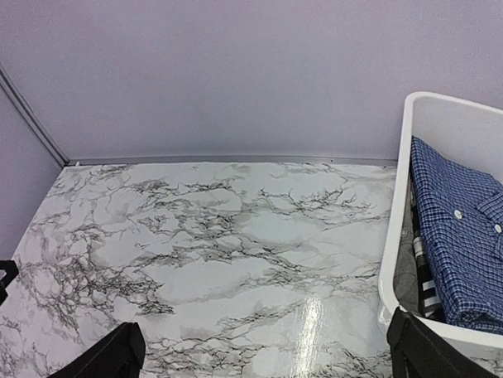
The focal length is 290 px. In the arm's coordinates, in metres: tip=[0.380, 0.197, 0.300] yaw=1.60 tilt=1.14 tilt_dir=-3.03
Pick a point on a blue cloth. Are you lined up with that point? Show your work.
Blue cloth: pixel (478, 260)
Going straight down, the gripper lands at: (301, 377)
Gap right in the picture ≈ 0.217 m
Gap up in the picture ≈ 0.080 m
Picture right, in the arm's axes = (cos(yaw), sin(yaw)) = (cos(1.60), sin(1.60)) = (-0.029, 1.000)
Picture up, in the arm's axes = (-sin(yaw), cos(yaw)) = (-1.000, -0.029)
Move = gap right × picture right + gap up × picture up = 0.217 × (-0.029, 1.000) + 0.080 × (-1.000, -0.029) = (-0.086, 0.215) m
Goal = tip + move = (0.380, 0.197) + (-0.086, 0.215) = (0.294, 0.412) m
Distance to move = √((-0.086)² + 0.215²) = 0.232 m
Lined up (within 0.02 m)? 0.232 ≥ 0.02, so no
